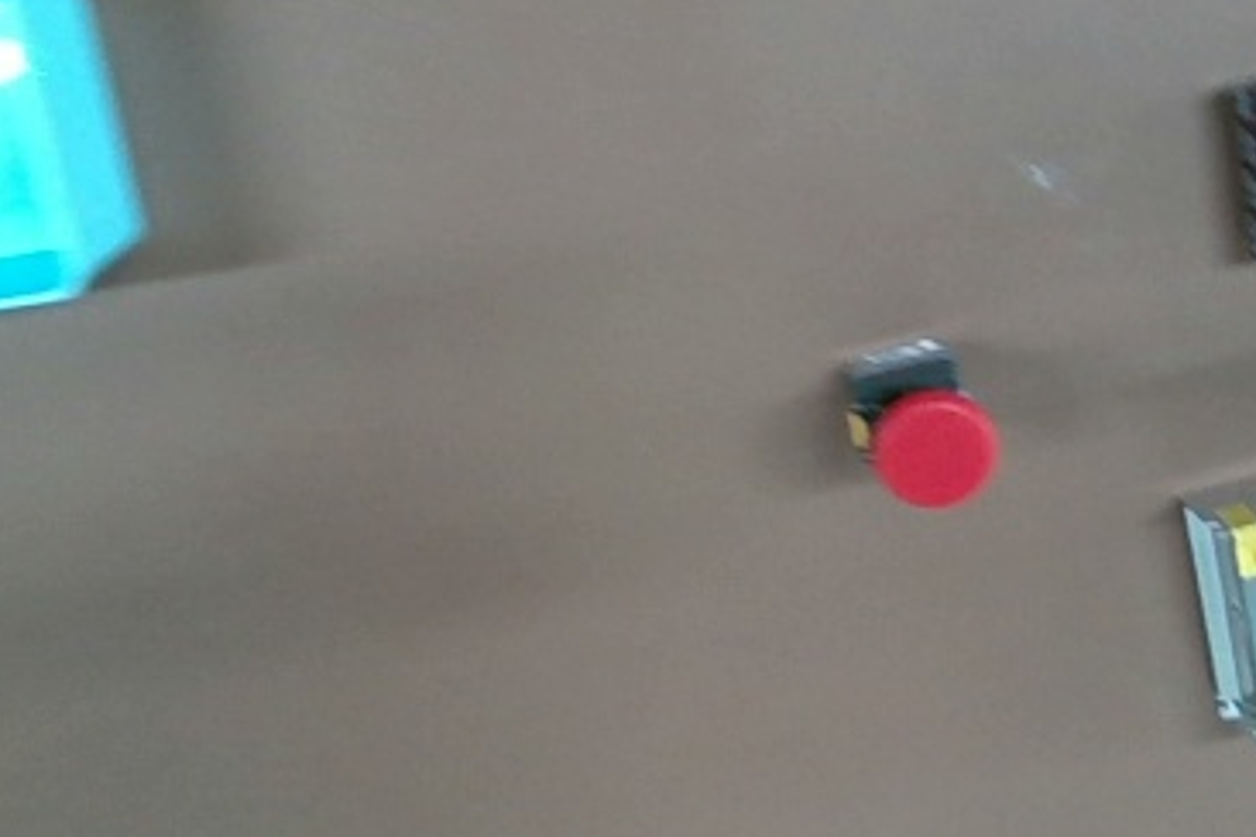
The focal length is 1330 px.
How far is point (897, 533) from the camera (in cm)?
50.8
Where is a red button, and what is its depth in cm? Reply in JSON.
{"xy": [935, 451], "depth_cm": 42.6}
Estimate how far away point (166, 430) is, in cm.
50.5
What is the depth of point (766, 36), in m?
0.459
